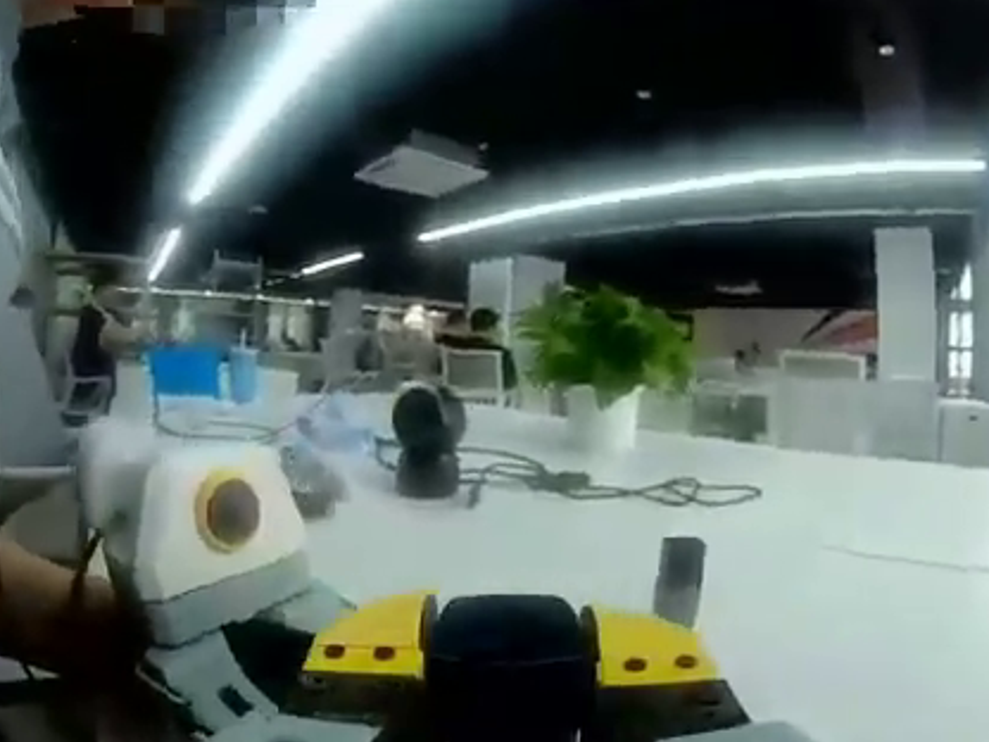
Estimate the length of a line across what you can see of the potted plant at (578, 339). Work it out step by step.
Real span ≈ 25.1 cm
Opposite edges: (539, 305), (639, 394)
Span in the image = √((639 - 539)² + (394 - 305)²) = 134 px
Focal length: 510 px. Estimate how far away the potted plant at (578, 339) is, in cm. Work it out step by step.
Distance from the camera = focal length · real span / span in the image = 510 · 25.1 / 134 = 95.5 cm
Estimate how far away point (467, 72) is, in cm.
262.7
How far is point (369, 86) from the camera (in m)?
2.752
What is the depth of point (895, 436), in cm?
115.9
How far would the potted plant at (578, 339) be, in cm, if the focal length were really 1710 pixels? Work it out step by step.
Distance from the camera = focal length · real span / span in the image = 1710 · 25.1 / 134 = 320.3 cm
